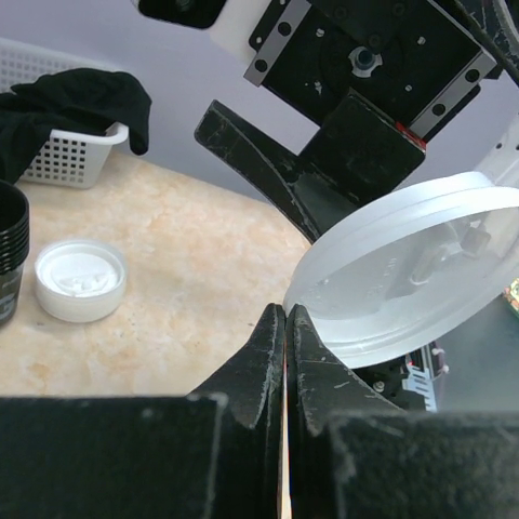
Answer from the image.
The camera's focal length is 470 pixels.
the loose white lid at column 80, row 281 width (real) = 8.8 cm
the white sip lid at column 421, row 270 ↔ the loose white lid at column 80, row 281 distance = 43.2 cm
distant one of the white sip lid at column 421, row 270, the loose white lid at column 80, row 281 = the loose white lid
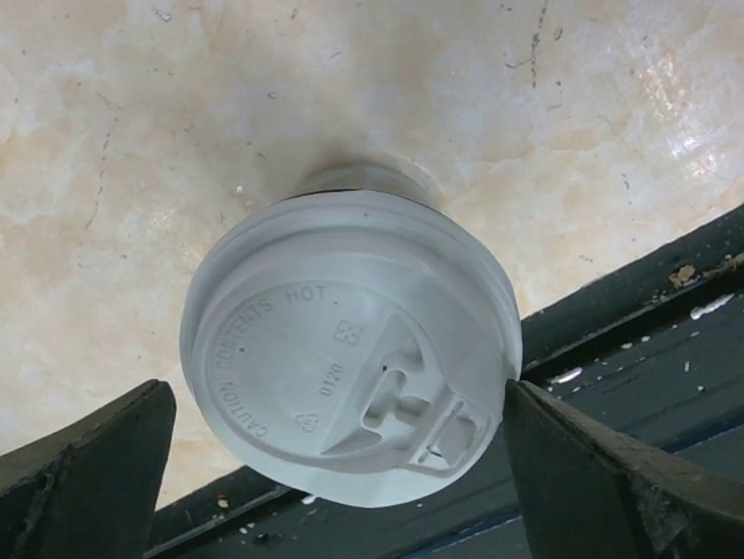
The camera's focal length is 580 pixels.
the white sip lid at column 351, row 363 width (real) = 8.4 cm
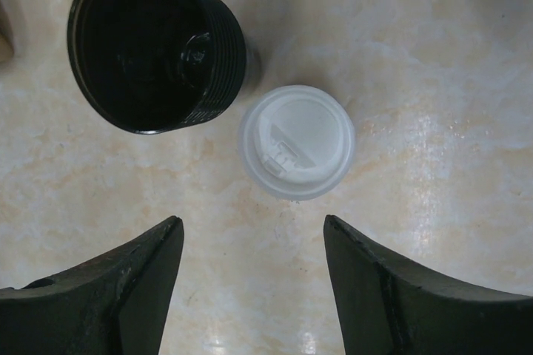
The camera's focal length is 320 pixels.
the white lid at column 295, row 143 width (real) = 9.3 cm
